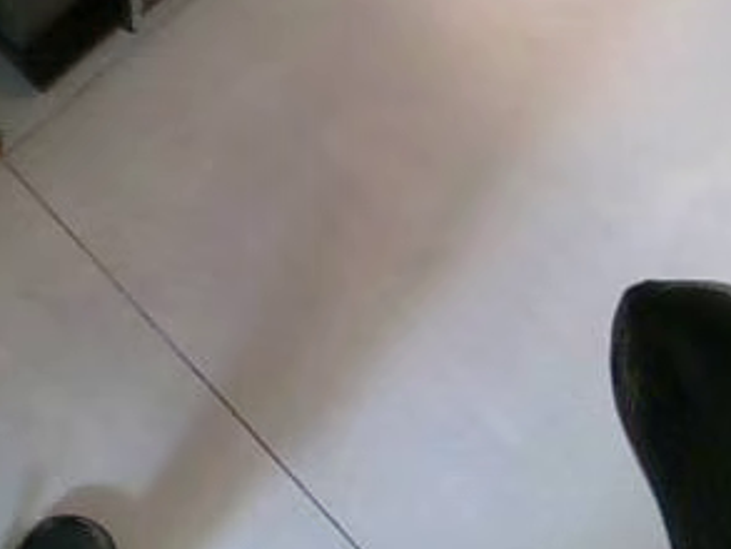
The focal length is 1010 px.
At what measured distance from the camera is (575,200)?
71.2 cm

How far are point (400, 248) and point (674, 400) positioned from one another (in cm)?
58.5

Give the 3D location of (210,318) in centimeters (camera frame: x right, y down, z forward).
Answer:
(-10.0, 2.8, 64.9)

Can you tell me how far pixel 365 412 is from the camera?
666 millimetres

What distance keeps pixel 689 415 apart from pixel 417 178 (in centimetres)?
59.8

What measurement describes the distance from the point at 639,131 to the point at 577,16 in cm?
9.1

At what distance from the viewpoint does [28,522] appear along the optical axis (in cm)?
61.4

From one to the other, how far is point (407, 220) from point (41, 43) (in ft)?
0.879

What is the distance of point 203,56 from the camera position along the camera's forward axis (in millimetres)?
667

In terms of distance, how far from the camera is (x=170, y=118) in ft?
2.161

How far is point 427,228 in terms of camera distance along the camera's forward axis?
687 mm

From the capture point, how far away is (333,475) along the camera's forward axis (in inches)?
25.91

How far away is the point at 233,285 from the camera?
655 millimetres

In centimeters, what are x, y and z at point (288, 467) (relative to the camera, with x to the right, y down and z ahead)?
(-5.0, 12.3, 65.2)

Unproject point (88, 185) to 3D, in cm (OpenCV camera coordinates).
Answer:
(-18.0, -5.8, 64.3)

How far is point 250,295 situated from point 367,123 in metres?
0.141

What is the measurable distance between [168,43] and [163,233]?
129mm

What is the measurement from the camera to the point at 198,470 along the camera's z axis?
2.104 ft
